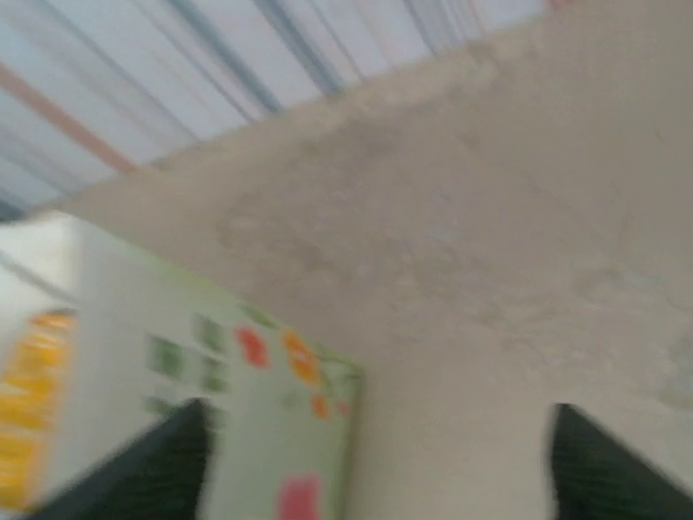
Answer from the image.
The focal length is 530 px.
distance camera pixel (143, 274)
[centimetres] 24.7 centimetres
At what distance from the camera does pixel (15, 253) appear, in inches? 10.0 inches
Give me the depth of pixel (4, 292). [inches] 13.1 inches
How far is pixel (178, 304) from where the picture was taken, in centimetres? 25.9 centimetres
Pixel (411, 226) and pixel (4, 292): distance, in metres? 0.303 metres
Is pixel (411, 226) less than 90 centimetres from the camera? yes
